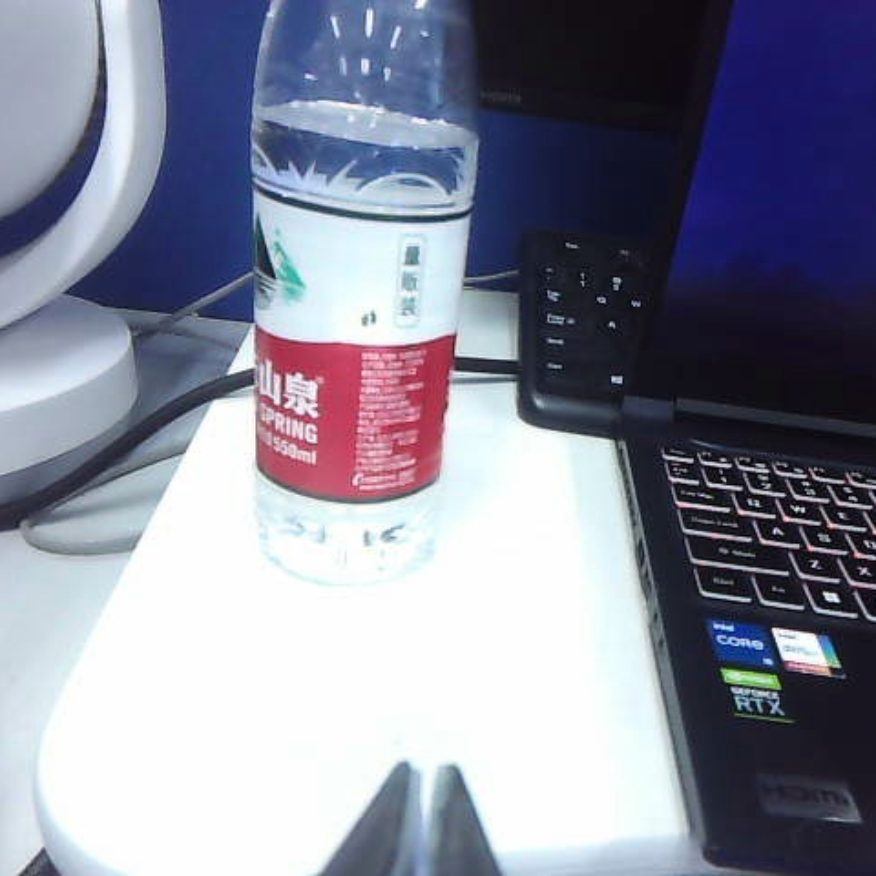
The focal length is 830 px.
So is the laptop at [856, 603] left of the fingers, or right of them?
right

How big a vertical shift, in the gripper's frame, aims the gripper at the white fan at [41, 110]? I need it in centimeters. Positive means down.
-3.4

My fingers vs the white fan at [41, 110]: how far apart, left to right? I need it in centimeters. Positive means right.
-18.0

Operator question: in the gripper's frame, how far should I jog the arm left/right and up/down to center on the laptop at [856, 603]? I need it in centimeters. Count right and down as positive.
12.8, 10.8

